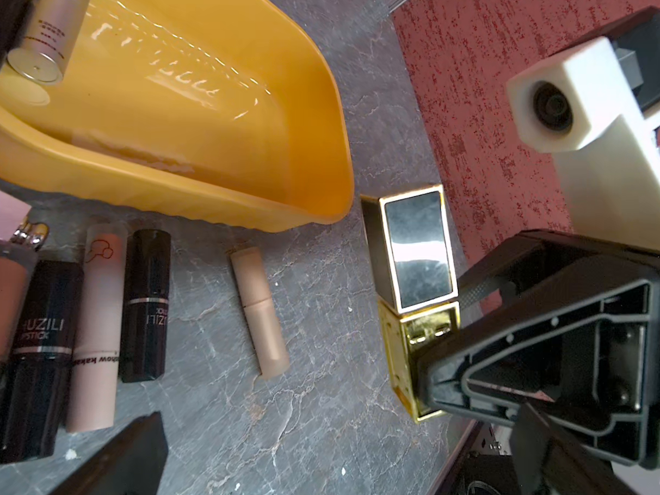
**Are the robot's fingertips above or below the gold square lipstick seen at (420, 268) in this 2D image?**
Below.

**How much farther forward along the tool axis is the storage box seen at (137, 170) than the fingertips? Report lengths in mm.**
91

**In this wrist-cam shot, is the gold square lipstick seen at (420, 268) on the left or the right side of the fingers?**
right

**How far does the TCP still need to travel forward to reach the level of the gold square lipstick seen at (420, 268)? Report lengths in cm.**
3.9

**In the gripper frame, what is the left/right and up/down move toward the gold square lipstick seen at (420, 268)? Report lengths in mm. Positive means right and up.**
27, 21

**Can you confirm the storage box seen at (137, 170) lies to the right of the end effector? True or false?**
False.

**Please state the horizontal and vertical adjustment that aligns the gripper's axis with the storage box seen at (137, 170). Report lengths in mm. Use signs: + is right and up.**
-88, 35

